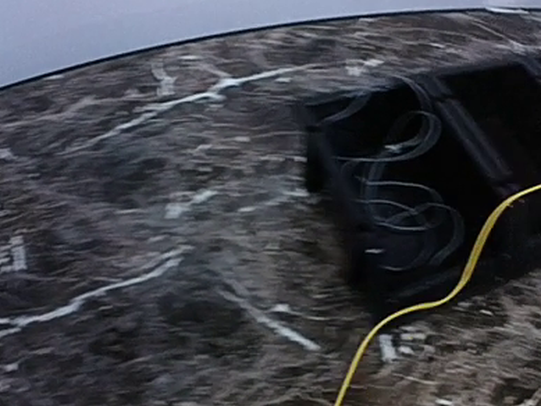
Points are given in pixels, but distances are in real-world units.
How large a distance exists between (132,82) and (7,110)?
0.513 ft

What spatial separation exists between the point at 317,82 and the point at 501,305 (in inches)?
11.26

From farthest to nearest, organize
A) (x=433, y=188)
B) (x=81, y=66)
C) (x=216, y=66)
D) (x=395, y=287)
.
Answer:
1. (x=81, y=66)
2. (x=216, y=66)
3. (x=433, y=188)
4. (x=395, y=287)

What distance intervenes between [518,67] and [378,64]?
16.0 centimetres

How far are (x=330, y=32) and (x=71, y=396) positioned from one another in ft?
1.549

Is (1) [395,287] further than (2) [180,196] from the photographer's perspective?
No

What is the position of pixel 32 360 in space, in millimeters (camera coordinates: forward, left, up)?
(328, 186, -123)

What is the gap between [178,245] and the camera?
38.6cm

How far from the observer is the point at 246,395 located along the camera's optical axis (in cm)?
31.5

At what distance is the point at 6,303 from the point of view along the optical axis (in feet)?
1.170

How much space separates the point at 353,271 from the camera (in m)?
0.350

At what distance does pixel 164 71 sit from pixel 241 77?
0.088m

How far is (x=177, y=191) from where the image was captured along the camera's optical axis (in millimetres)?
418

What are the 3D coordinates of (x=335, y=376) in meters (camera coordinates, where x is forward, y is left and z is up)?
(0.322, -0.048, -0.122)

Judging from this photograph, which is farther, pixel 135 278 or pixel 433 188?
pixel 433 188

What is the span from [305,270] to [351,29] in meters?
0.325

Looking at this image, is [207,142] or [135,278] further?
[207,142]

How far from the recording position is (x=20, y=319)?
349mm

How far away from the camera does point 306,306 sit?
1.159ft

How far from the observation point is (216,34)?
579mm

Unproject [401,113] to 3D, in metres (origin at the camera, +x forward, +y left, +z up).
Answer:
(0.397, -0.113, 0.077)

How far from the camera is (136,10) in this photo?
52.6 centimetres

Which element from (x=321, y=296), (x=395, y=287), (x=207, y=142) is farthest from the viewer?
(x=207, y=142)
